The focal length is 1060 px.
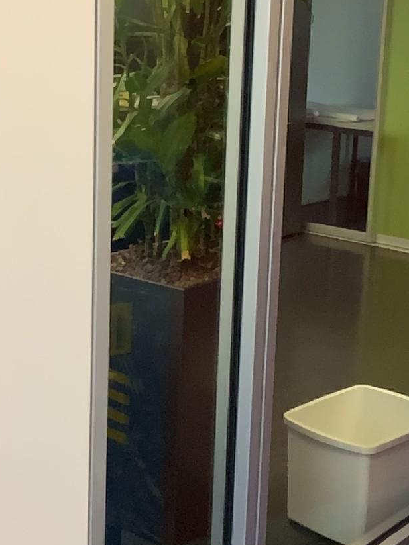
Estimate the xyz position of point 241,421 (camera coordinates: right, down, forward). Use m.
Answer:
(0.08, 0.30, 2.17)

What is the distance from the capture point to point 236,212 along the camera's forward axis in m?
2.08

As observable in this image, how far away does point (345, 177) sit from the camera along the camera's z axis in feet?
8.86

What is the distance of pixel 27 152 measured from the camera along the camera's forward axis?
1.56 metres

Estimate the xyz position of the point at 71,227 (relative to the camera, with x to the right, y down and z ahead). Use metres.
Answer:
(-0.20, -0.07, 1.66)

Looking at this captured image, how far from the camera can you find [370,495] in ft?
9.60

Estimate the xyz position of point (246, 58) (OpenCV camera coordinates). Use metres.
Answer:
(0.08, -0.40, 1.97)

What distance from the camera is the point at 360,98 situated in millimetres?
2789

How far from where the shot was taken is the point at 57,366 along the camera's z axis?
169 centimetres

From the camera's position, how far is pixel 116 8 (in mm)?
2826

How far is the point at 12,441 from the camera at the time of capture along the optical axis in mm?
1651

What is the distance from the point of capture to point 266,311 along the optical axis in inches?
82.7
